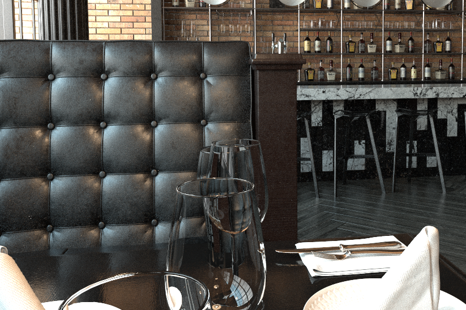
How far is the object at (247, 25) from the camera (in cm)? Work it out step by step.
Endpoints: (247, 15), (247, 33)
Physical size ≈ 23.0 cm
Apparent size = 33 - 15 = 18 px
Focal length ≈ 500 px
Depth = focal length * physical size / apparent size = 500 * 23.0 / 18 = 638.9 cm
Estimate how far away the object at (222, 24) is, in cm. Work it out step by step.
Endpoints: (222, 13), (223, 33)
Physical size ≈ 25.0 cm
Apparent size = sqrt((223 - 222)^2 + (33 - 13)^2) = 20 px
Depth = focal length * physical size / apparent size = 500 * 25.0 / 20 = 625.0 cm
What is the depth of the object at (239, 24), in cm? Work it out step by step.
Endpoints: (240, 13), (239, 33)
Physical size ≈ 25.8 cm
Apparent size = sqrt((240 - 239)^2 + (33 - 13)^2) = 20 px
Depth = focal length * physical size / apparent size = 500 * 25.8 / 20 = 645.0 cm
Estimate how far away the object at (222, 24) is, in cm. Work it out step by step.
Endpoints: (222, 15), (223, 33)
Physical size ≈ 23.6 cm
Apparent size = sqrt((223 - 222)^2 + (33 - 15)^2) = 18 px
Depth = focal length * physical size / apparent size = 500 * 23.6 / 18 = 655.6 cm
